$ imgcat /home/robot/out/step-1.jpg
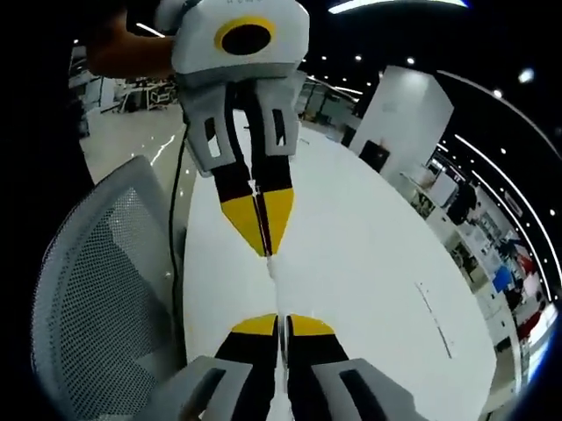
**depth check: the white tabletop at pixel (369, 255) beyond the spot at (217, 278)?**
Yes.

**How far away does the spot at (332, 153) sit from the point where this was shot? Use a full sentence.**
In camera coordinates, the spot at (332, 153) has a depth of 1.114 m.

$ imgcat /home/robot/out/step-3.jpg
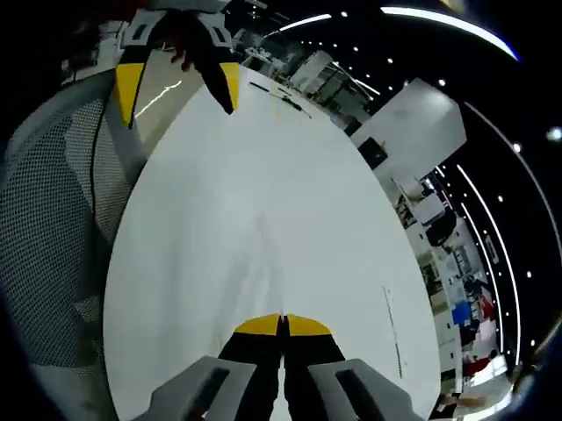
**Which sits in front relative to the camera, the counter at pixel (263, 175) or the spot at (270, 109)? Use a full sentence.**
Of the counter at pixel (263, 175) and the spot at (270, 109), the camera is closer to the counter at pixel (263, 175).

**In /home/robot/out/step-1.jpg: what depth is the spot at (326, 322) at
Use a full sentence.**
The spot at (326, 322) sits 0.273 m from the camera.

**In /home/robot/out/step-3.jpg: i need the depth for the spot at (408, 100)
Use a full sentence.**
From the lens, the spot at (408, 100) is about 1.562 m away.

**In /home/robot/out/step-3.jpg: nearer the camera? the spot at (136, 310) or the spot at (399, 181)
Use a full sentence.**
Between the spot at (136, 310) and the spot at (399, 181), the one that comes first in depth is the spot at (136, 310).

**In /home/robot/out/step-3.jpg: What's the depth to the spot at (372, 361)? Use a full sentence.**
The range from the camera to the spot at (372, 361) is 0.276 m.

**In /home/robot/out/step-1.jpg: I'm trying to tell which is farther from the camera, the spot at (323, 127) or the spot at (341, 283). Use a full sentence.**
Out of the spot at (323, 127) and the spot at (341, 283), the one further from the camera is the spot at (323, 127).

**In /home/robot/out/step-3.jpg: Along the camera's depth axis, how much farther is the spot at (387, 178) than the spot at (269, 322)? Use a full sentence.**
Compared with the spot at (269, 322), the spot at (387, 178) is farther from the lens by 2.056 m.

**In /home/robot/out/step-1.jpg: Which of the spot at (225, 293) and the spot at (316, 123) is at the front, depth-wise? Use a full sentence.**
In the comparison between the spot at (225, 293) and the spot at (316, 123), the closer to the camera is the spot at (225, 293).

